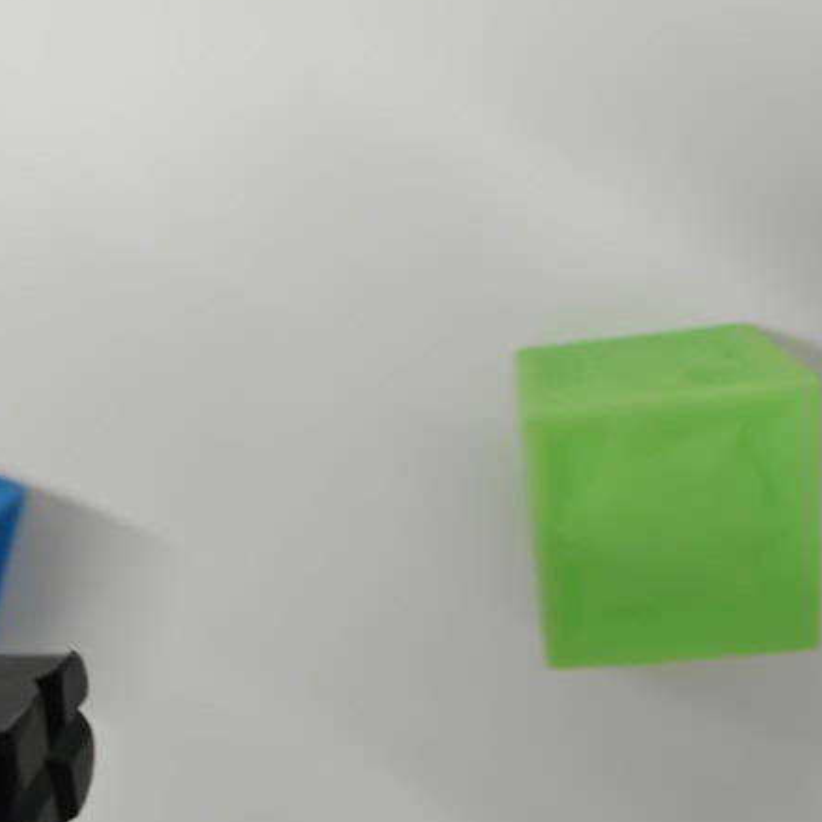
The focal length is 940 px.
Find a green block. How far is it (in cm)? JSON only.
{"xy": [673, 442], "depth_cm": 17.4}
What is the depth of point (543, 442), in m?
0.17
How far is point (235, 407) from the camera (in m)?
0.23
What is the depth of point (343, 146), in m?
0.21
